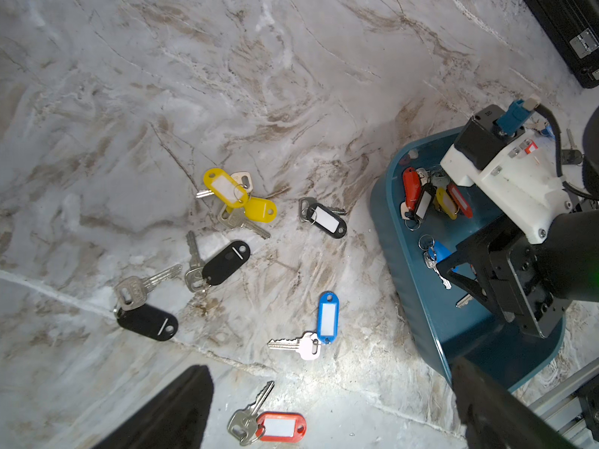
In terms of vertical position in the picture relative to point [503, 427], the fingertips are further up.
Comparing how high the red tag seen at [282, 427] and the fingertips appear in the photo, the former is lower.
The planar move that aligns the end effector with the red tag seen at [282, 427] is 4.7 cm to the left and 17.3 cm down.
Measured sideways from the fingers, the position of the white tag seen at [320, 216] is 1.3 cm to the left.
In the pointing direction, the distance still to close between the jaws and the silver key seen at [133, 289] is 11.2 cm.
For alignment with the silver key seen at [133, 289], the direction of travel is left.
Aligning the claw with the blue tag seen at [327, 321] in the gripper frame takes 0.5 cm to the left and 10.5 cm down.
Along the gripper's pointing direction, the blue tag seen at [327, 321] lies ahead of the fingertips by 13.1 cm.
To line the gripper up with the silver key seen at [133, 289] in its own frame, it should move 17.2 cm to the left and 5.0 cm down.
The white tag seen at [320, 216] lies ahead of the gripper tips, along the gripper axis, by 18.6 cm.
